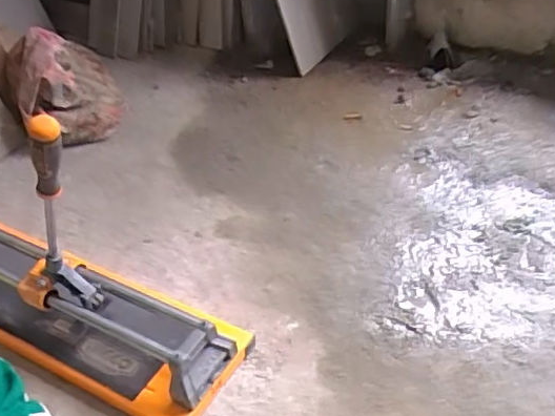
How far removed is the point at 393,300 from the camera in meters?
1.029

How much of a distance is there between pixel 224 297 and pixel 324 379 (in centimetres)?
24.3

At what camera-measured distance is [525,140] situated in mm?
1409

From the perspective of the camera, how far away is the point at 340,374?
914 mm

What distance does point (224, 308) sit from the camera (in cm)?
102.6

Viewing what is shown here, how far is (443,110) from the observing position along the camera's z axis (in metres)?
1.526

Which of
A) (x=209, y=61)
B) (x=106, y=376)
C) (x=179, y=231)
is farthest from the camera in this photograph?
(x=209, y=61)

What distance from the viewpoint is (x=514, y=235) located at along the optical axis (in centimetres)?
114.4

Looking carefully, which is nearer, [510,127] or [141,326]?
[141,326]

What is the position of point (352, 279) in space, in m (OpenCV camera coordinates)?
(0.135, 0.131, 1.066)

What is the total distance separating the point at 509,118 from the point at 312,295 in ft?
2.513

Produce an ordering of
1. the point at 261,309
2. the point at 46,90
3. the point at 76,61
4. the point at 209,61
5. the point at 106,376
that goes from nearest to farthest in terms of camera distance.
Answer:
1. the point at 106,376
2. the point at 261,309
3. the point at 46,90
4. the point at 76,61
5. the point at 209,61

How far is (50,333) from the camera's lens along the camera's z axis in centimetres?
97.3

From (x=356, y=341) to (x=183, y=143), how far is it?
0.665m

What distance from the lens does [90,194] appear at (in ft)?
4.165

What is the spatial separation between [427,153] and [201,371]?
2.542ft

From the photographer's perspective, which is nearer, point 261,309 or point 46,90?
point 261,309

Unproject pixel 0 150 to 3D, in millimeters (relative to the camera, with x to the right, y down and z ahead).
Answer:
(-627, -126, 1402)

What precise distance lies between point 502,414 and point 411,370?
0.147 m

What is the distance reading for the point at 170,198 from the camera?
1.250 metres

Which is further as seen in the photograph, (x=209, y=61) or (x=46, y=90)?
(x=209, y=61)

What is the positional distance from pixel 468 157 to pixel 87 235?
0.830 m

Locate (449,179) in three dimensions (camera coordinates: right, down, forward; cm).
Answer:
(36.9, -6.0, 128.8)
